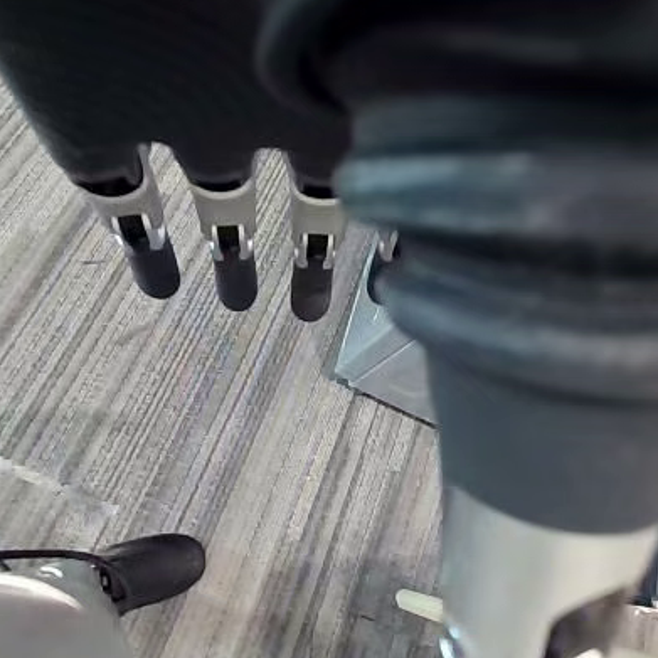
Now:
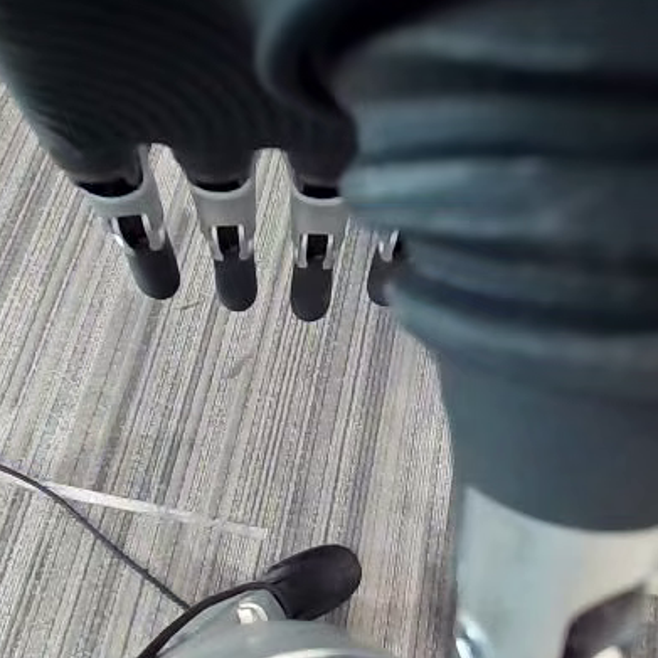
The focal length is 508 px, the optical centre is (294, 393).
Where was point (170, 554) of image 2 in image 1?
[4, 512]
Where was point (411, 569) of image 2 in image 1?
[256, 573]
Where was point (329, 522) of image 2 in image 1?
[185, 511]
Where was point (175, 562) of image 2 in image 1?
[7, 522]
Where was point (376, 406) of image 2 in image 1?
[261, 407]
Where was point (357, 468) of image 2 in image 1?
[227, 464]
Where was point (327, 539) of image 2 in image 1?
[179, 528]
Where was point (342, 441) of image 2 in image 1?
[219, 434]
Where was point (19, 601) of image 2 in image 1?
out of view
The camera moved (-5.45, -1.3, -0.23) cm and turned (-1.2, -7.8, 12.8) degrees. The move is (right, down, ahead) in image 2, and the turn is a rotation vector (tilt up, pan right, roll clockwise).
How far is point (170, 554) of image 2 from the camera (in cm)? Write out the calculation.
Same point in image 1: (4, 512)
Lens distortion: small
Without the rotation = (4, 512) rotated by (1.2, 7.8, -12.8) degrees = (120, 544)
Disparity in x = 120 - 170 = -50 px
Pixels from centre = 120 - 294 = -174 px
Depth = (focal length * move right - pixels from centre * move ahead) / disparity = (508 * (-5.45) - (-174) * (-0.23)) / (-50) = (-2768.6 - 40.02) / (-50) = -2808.62 / (-50) = 56.2 cm
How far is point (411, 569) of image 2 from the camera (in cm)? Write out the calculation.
Same point in image 1: (256, 573)
Lens distortion: small
Without the rotation = (256, 573) rotated by (1.2, 7.8, -12.8) degrees = (364, 558)
Disparity in x = 364 - 411 = -47 px
Pixels from centre = 364 - 294 = 70 px
Depth = (focal length * move right - pixels from centre * move ahead) / disparity = (508 * (-5.45) - 70 * (-0.23)) / (-47) = (-2768.6 - (-16.1)) / (-47) = -2752.5 / (-47) = 58.6 cm
